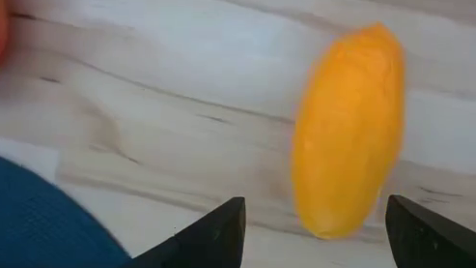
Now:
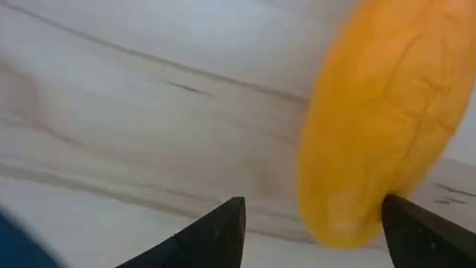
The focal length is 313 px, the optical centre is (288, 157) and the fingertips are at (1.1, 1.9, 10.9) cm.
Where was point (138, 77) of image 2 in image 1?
[180, 113]
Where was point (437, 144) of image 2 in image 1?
[385, 157]
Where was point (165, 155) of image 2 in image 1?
[200, 169]
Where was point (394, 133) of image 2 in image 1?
[350, 148]
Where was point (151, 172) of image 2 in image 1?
[190, 182]
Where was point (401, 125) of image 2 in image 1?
[354, 143]
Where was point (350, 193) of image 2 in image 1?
[327, 195]
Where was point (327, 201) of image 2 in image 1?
[311, 202]
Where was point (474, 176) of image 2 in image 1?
[450, 179]
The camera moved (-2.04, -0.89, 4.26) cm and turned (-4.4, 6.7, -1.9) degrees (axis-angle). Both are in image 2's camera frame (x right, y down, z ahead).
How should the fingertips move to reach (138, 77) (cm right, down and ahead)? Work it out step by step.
Match in image 1: (180, 113)
Lens distortion: small
Without the rotation = (180, 113) rotated by (4.4, -6.7, 1.9) degrees = (137, 81)
Disparity in y = 81 - 77 = 4 px, too small to triangulate
Depth ≈ 14.3 cm
Right of the camera = (x - centre x) · depth / focal length = (138 - 288) · 14.3 / 313 = -6.9 cm
Down from the camera = (y - centre y) · depth / focal length = (77 - 157) · 14.3 / 313 = -3.7 cm
From the fingertips = (right, down, depth) - fingertips = (-6.9, -3.7, 14.3) - (1.1, 1.9, 10.9) = (-8.0, -5.6, 3.4) cm
If I closed now, would that point be between the fingertips? no
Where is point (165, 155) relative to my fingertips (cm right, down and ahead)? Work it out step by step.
Match in image 1: (200, 169)
Lens distortion: small
Without the rotation = (200, 169) rotated by (4.4, -6.7, 1.9) degrees = (159, 141)
Disparity in y = 141 - 155 = -14 px
Pixels from centre = 141 - 157 = -16 px
Depth = (focal length · move down - pixels from centre · move ahead) / disparity = (313 · (-0.89) - (-16) · 4.26) / (-14) = (-278.57 - (-68.16)) / (-14) = -210.41 / (-14) = 15.0 cm
Right of the camera = (x - centre x) · depth / focal length = (165 - 288) · 15.0 / 313 = -5.9 cm
Down from the camera = (y - centre y) · depth / focal length = (155 - 157) · 15.0 / 313 = -0.1 cm
From the fingertips = (right, down, depth) - fingertips = (-5.9, -0.1, 15.0) - (1.1, 1.9, 10.9) = (-7.0, -2.0, 4.1) cm
If I closed now, would that point be between the fingertips? no
